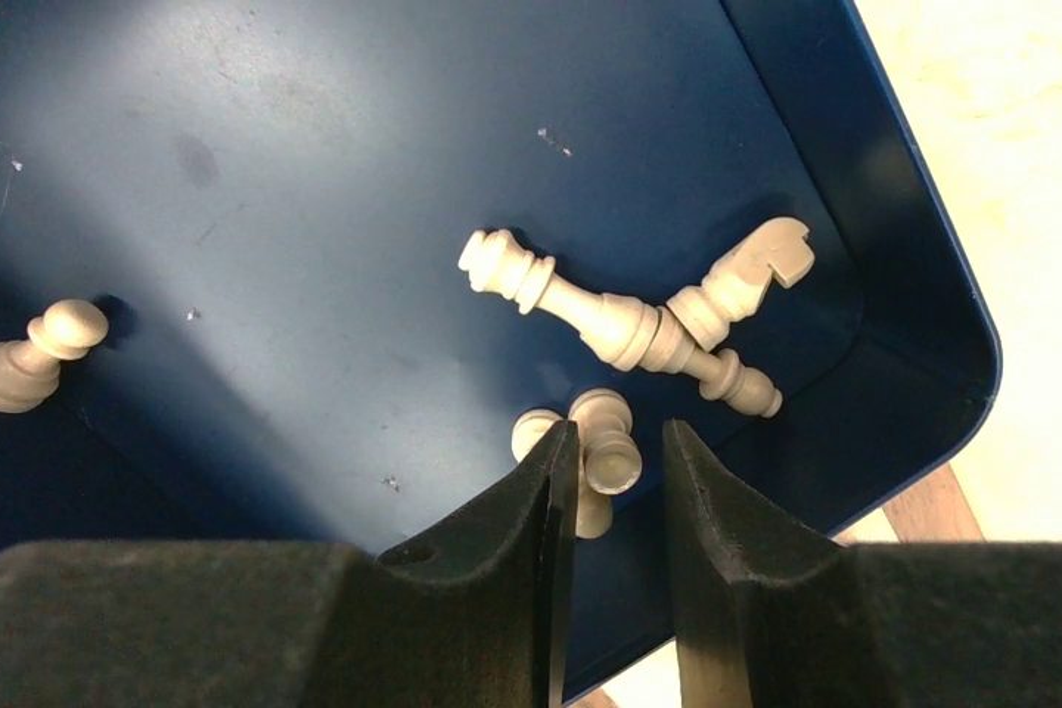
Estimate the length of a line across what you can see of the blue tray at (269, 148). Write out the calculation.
Real span ≈ 19.8 cm
Opposite edges: (103, 347), (996, 347)
Span in pixels = 996 − 103 = 893 px
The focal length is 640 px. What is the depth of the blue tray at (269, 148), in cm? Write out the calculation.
Depth = focal length × real span / span in pixels = 640 × 19.8 / 893 = 14.2 cm
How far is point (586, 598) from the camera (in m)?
0.159
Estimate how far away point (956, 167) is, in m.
0.171
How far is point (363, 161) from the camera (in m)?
0.146
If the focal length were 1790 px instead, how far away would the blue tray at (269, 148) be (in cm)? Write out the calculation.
Depth = focal length × real span / span in pixels = 1790 × 19.8 / 893 = 39.7 cm
